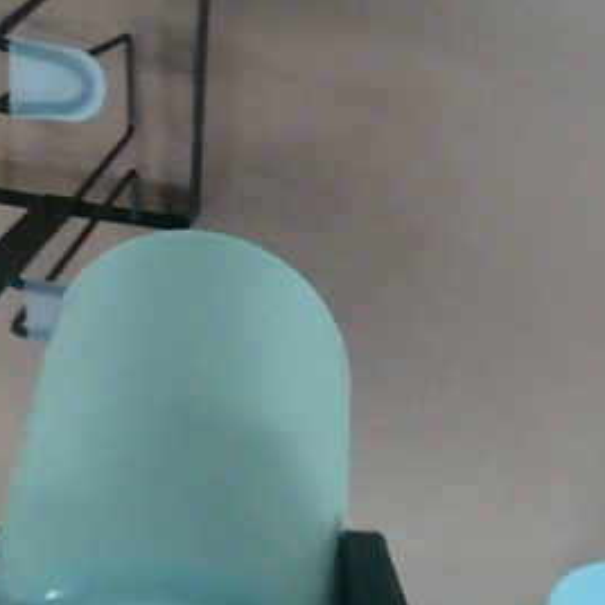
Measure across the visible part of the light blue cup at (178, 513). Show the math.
Real size ≈ 5.6 cm
Opposite edges: (8, 504), (341, 523)
Size in pixels = sqrt((341 - 8)^2 + (523 - 504)^2) = 334 px
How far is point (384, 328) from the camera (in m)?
0.412
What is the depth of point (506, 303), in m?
0.392
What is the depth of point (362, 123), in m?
0.368
